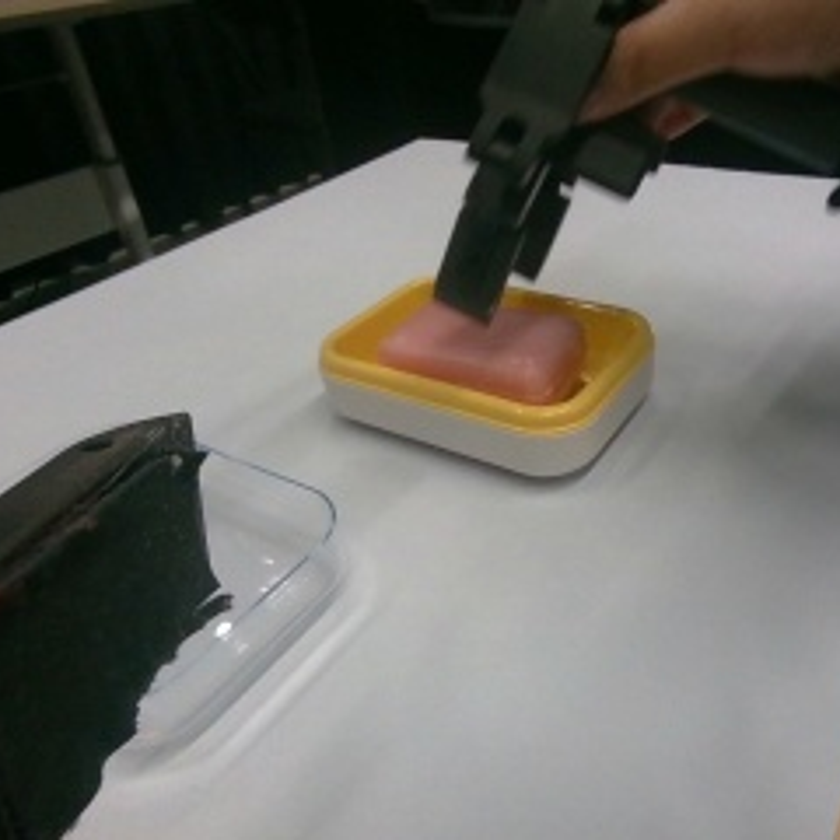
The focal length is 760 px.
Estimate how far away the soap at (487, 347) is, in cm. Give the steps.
Actual size ≈ 8.1 cm
Endpoints: (392, 329), (580, 366)
Size in pixels = √((580 - 392)² + (366 - 329)²) = 192 px
Distance = focal length × actual size / size in pixels = 760 × 8.1 / 192 = 32.1 cm
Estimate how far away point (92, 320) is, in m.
0.458
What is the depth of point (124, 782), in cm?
20.7
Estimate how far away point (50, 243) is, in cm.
171.2
